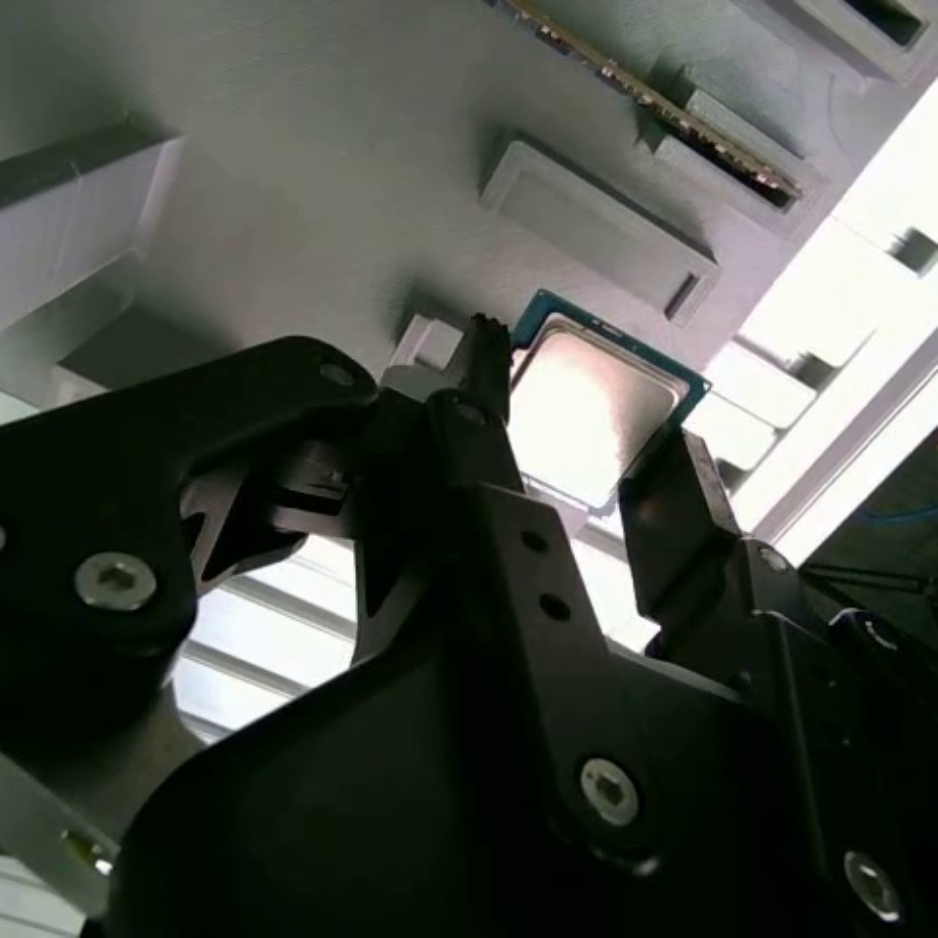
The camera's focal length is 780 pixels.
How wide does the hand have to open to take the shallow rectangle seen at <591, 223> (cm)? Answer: Roughly 1.8 cm.
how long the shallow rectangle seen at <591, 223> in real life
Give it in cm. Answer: Roughly 5.8 cm.
